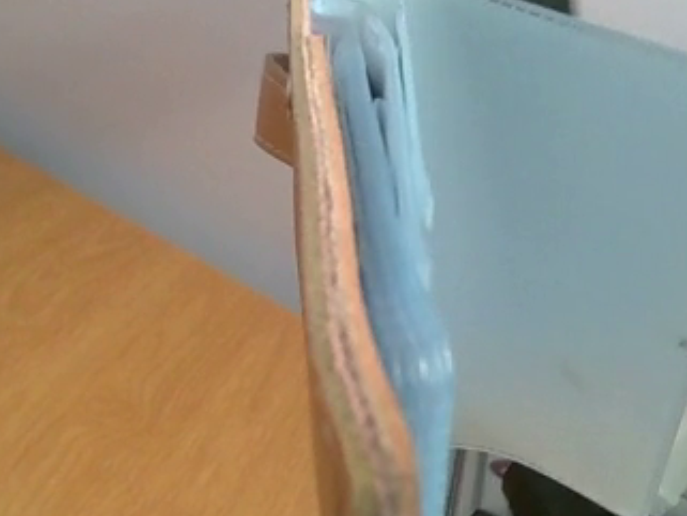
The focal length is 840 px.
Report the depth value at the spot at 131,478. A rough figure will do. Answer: 21 inches
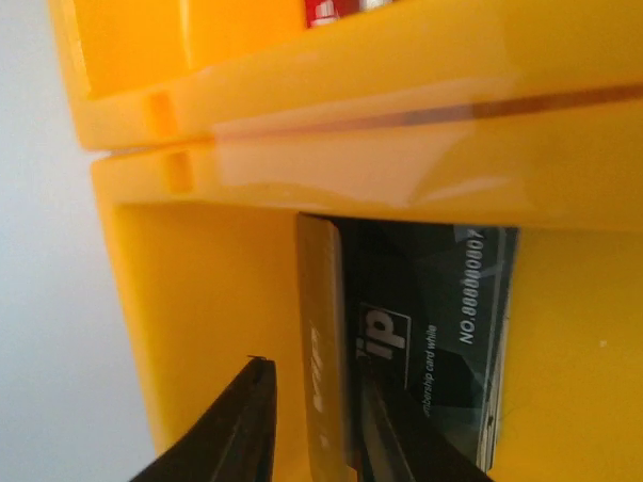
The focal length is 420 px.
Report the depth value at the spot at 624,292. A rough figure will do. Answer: 4 inches
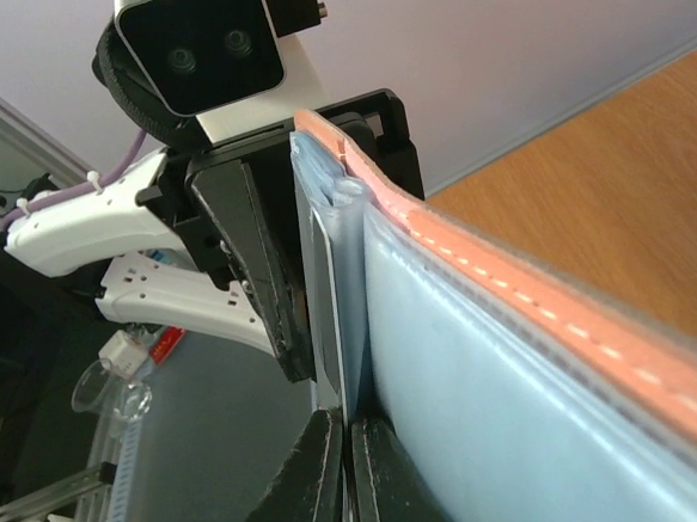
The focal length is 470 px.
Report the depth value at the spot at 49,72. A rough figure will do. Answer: 22 inches
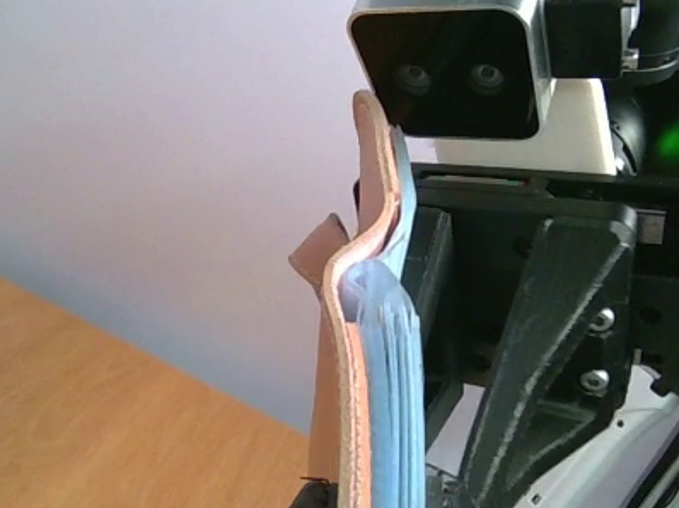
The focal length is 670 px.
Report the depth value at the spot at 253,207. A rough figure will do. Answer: 32 inches
